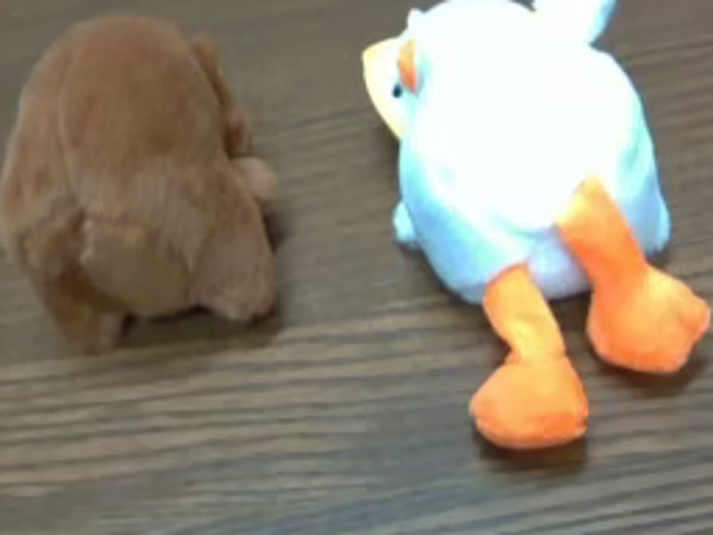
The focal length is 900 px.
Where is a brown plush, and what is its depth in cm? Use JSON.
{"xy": [140, 184], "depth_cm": 26.3}
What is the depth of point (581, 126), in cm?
24.6
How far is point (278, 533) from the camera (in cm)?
25.1
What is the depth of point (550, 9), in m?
0.27
